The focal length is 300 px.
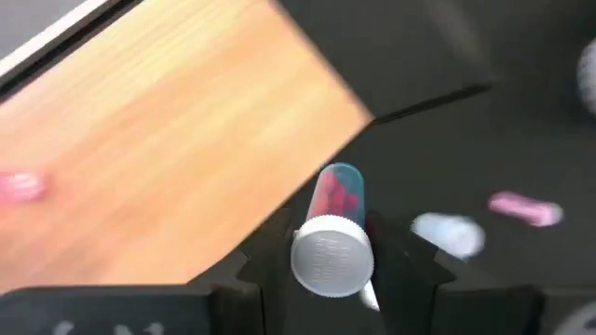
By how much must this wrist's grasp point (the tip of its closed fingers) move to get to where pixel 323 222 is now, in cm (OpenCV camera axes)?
(-0.3, -0.4, -2.2)

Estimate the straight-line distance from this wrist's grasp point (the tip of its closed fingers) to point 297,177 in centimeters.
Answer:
15.4

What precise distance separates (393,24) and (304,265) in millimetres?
319

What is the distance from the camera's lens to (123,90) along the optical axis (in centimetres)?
23.4

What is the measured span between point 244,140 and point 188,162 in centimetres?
4.8

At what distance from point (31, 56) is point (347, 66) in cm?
28.3

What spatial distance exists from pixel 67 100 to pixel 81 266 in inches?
5.05

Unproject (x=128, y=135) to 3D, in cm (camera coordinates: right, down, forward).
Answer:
(-13.5, -2.7, 23.5)

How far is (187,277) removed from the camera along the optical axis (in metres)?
0.248

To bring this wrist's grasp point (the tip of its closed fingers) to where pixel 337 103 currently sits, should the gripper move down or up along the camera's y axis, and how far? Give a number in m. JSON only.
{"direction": "up", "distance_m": 0.078}

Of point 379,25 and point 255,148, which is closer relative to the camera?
point 255,148

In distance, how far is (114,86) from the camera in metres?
0.233

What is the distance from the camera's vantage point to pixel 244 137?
253 millimetres

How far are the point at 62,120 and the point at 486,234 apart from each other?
0.432m

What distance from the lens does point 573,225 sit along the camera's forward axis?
372 mm

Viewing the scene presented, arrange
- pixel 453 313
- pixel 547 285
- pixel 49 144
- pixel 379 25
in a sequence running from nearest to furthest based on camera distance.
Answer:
pixel 453 313 < pixel 49 144 < pixel 379 25 < pixel 547 285

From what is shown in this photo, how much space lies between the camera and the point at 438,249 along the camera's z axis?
0.074 m

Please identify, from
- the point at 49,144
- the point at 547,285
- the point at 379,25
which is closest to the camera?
the point at 49,144

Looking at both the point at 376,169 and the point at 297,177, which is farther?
the point at 376,169

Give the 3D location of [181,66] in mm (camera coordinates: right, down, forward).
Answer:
(-97, -84, 243)

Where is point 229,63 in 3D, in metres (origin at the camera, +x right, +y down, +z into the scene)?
(-0.059, -0.089, 0.252)

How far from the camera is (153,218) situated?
24.0cm

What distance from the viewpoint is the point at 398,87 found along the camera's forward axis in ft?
1.081

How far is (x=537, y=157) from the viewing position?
1.190 feet

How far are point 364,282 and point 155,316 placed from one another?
66mm

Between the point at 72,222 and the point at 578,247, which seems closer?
the point at 72,222

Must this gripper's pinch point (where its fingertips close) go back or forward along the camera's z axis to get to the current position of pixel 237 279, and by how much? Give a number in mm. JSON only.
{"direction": "back", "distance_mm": 50}
